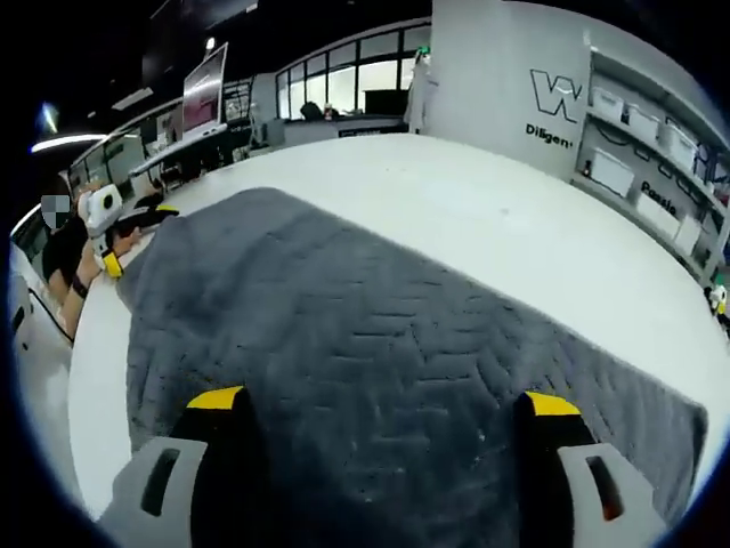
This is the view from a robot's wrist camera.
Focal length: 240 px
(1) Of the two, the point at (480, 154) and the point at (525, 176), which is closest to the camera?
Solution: The point at (525, 176) is nearer the lens.
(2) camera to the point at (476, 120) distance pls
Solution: 195.2 centimeters from the camera.
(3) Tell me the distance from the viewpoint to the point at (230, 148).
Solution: The depth is 59.0 centimeters.
